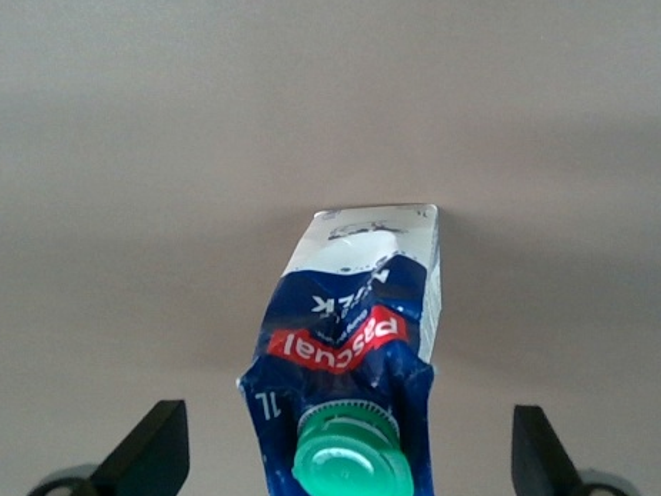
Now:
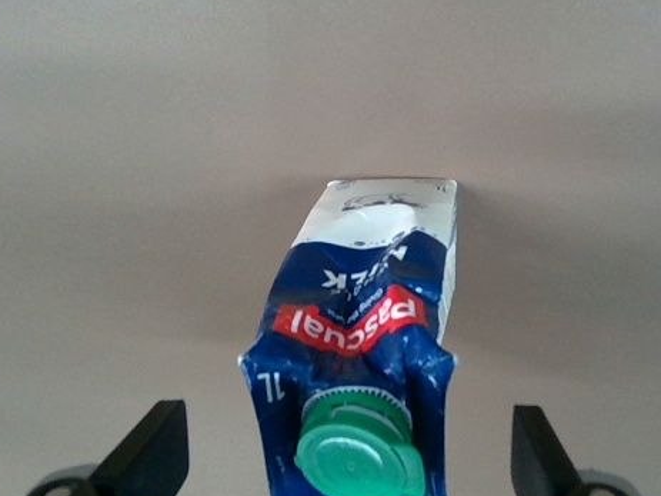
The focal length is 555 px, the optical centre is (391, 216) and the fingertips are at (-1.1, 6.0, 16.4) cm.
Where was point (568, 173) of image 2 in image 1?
[548, 192]
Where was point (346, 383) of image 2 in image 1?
[336, 398]
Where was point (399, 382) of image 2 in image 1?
[384, 393]
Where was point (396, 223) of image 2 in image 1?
[378, 249]
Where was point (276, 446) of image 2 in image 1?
[275, 460]
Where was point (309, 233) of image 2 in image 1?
[298, 262]
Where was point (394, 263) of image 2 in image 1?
[377, 286]
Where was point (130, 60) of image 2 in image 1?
[122, 103]
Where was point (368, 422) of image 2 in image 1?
[358, 431]
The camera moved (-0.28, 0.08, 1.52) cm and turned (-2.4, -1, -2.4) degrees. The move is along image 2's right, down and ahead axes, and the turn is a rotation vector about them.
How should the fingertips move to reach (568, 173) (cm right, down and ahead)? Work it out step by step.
Same point in image 1: (548, 192)
Lens distortion: small
With the camera's turn undone = (548, 192) rotated by (2.4, 1, 2.4) degrees = (560, 175)
Shift in x = 560 - 568 = -8 px, too small to triangulate
Depth ≈ 30.6 cm
Right of the camera = (x - centre x) × depth / focal length = (568 - 391) × 30.6 / 555 = 9.8 cm
Down from the camera = (y - centre y) × depth / focal length = (173 - 216) × 30.6 / 555 = -2.4 cm
Offset = (right, down, depth) - fingertips = (9.8, -2.4, 30.6) - (-1.1, 6.0, 16.4) = (10.9, -8.4, 14.2) cm
Would closing now pinch that exact spot? no
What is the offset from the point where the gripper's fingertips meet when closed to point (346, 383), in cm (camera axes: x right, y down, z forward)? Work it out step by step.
Same point in image 1: (336, 398)
Lens distortion: small
With the camera's turn undone = (336, 398) rotated by (2.4, 1, 2.4) degrees = (339, 370)
Shift in y = 370 - 383 = -13 px
Pixels from centre = 370 - 216 = 154 px
Depth = (focal length × move down - pixels from centre × move ahead) / shift = (555 × 0.08 - 154 × 1.52) / (-13) = (44.4 - 234.08) / (-13) = -189.68 / (-13) = 14.6 cm
Right of the camera = (x - centre x) × depth / focal length = (346 - 391) × 14.6 / 555 = -1.2 cm
Down from the camera = (y - centre y) × depth / focal length = (383 - 216) × 14.6 / 555 = 4.4 cm
Offset = (right, down, depth) - fingertips = (-1.2, 4.4, 14.6) - (-1.1, 6.0, 16.4) = (-0.1, -1.6, -1.8) cm
Would closing now pinch that exact spot? maybe
